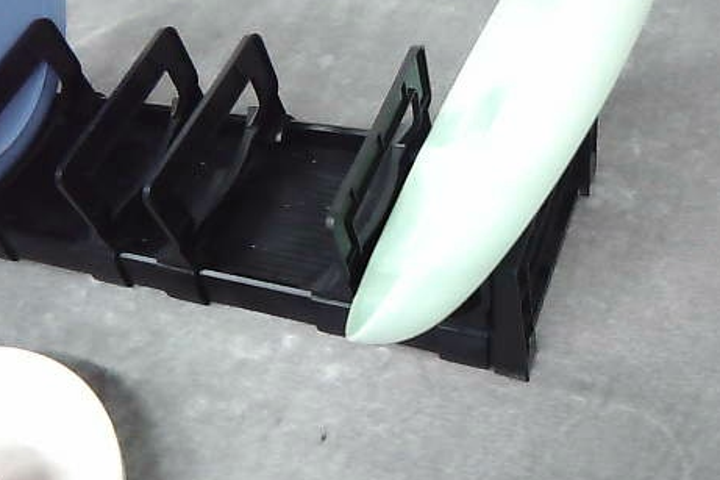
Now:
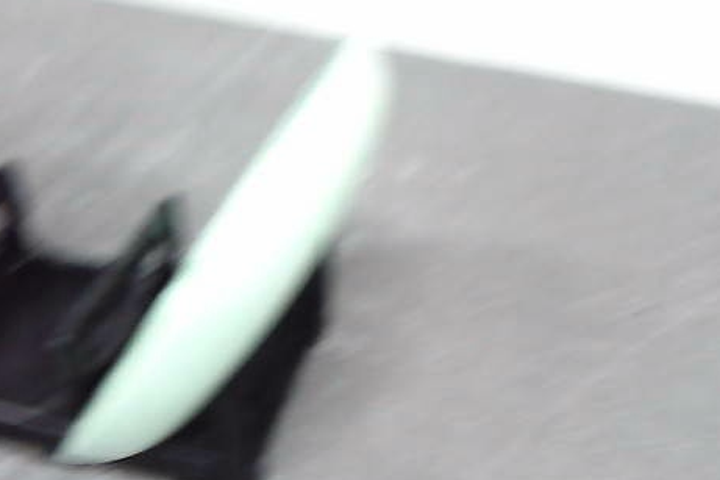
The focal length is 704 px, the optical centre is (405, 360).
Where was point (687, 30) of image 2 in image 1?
out of view
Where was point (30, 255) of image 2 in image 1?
[289, 122]
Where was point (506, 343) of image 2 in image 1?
out of view
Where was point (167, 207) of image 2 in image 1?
[425, 55]
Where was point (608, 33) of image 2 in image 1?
out of view
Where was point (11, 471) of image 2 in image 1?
[301, 341]
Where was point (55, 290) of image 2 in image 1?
[317, 157]
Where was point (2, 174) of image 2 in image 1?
[260, 40]
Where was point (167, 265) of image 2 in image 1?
[424, 121]
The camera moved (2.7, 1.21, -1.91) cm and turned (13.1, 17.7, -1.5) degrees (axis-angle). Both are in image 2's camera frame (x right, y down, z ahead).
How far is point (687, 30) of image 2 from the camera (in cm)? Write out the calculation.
In image 1: out of view, so can't triangulate
Depth ≈ 58.1 cm
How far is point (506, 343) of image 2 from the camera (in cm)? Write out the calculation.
In image 1: out of view, so can't triangulate
Depth ≈ 40.0 cm
